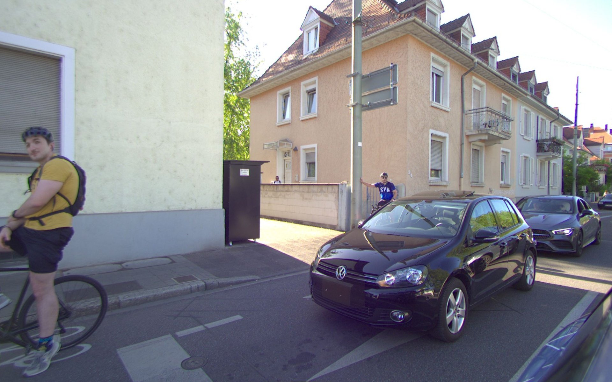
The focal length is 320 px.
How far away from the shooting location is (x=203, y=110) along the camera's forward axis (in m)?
6.94

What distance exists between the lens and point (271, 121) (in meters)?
19.1

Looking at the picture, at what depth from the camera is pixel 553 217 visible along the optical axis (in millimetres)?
7620

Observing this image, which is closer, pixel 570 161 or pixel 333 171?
pixel 333 171

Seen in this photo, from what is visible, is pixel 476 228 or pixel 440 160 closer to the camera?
pixel 476 228

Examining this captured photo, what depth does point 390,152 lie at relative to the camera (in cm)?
1269

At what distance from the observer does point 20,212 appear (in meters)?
2.69

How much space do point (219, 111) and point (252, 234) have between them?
290 cm

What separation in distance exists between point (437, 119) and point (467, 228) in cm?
1036

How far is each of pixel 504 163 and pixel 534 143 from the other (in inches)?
237

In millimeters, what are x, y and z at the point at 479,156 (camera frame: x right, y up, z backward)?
(9533, 1584, -16950)

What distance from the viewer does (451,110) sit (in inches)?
564

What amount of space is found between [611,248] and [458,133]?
7717 mm

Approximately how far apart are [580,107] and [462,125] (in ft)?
83.3

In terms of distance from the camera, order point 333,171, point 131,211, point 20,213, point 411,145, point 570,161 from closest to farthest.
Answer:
point 20,213, point 131,211, point 411,145, point 333,171, point 570,161

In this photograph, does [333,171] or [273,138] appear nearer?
[333,171]

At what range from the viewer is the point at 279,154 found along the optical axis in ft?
61.0

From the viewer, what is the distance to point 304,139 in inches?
659

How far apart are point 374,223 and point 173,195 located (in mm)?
4140

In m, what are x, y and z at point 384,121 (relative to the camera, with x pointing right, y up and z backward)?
(3.38, 2.60, -12.89)

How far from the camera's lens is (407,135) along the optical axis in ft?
39.9

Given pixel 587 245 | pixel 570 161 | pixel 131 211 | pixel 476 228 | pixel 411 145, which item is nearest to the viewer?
pixel 476 228

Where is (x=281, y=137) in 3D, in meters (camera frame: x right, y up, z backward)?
(-1.17, 2.77, -18.35)
